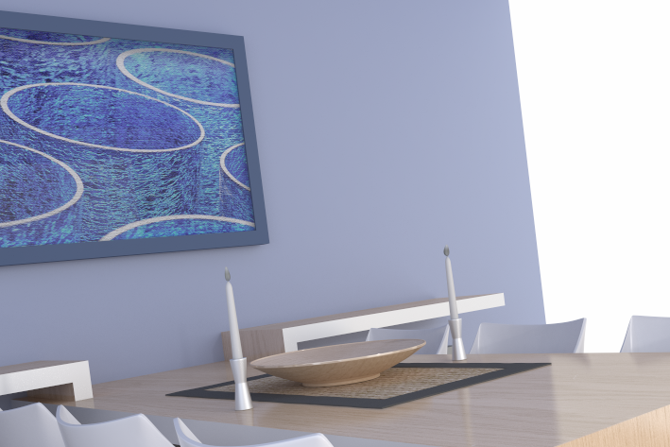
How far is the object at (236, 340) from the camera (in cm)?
202.4
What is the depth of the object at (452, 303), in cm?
251.1
